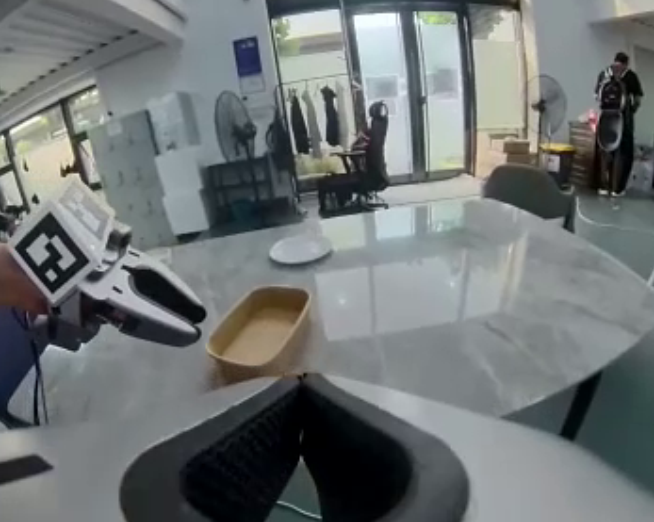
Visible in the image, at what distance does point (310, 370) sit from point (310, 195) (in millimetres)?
3523

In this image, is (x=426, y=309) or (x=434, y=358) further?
(x=426, y=309)

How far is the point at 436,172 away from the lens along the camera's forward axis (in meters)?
3.807

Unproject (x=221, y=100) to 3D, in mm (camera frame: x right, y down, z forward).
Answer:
(-941, -1445, 2229)

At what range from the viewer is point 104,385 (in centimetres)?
35.3

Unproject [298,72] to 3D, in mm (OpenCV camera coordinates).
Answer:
(-318, -2324, 3071)

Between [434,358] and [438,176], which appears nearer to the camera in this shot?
[434,358]

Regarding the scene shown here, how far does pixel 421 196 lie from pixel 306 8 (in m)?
2.747

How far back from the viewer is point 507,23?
112.53 inches

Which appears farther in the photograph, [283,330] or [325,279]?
[325,279]

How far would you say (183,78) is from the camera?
2.755m

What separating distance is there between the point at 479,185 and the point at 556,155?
107.8 cm

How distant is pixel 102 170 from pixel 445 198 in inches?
164.12

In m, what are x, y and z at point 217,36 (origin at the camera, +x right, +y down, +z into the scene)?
(-1.241, -2.612, 2.596)

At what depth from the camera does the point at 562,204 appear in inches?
44.18

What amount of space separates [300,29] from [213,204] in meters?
2.464

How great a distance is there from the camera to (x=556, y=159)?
2951 mm

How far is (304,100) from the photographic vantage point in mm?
2939

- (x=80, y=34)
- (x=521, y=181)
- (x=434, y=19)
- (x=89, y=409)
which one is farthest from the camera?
(x=434, y=19)

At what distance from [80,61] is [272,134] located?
9.302 feet

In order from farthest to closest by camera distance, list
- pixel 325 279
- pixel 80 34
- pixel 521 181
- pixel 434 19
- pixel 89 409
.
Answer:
pixel 434 19
pixel 80 34
pixel 521 181
pixel 325 279
pixel 89 409

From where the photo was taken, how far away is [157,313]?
0.811 feet

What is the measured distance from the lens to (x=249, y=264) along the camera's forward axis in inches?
26.22
